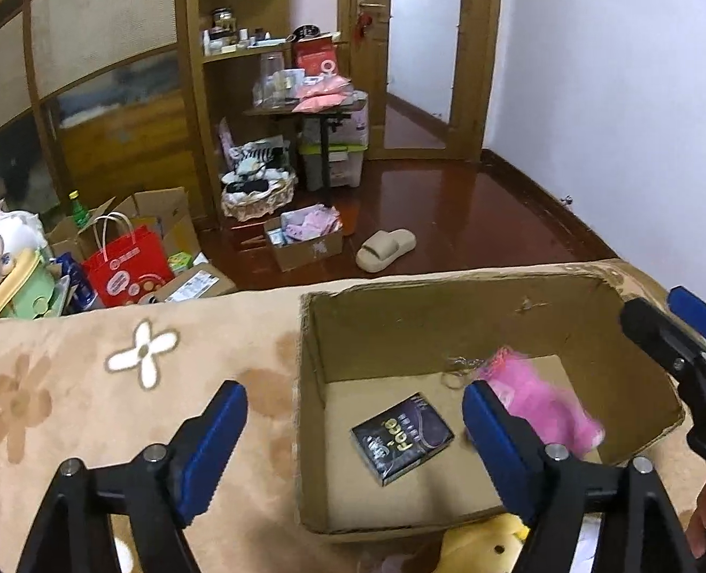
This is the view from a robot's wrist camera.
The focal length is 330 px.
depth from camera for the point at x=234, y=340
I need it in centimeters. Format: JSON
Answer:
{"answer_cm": 31.2}
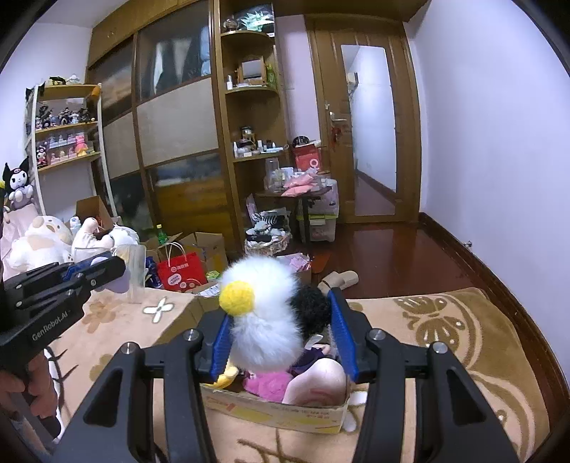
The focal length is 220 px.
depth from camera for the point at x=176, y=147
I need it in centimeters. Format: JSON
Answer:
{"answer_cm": 123.6}
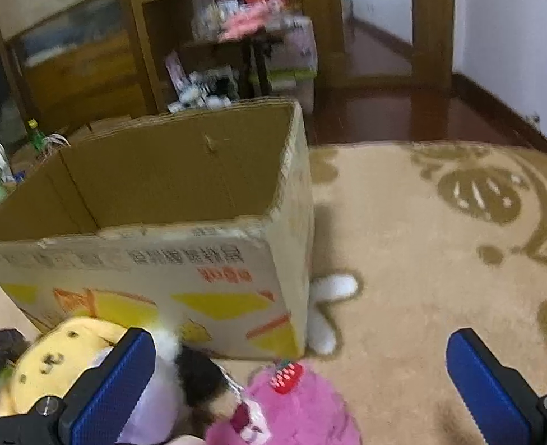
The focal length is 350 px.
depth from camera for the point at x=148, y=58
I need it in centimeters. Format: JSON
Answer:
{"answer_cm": 116.6}
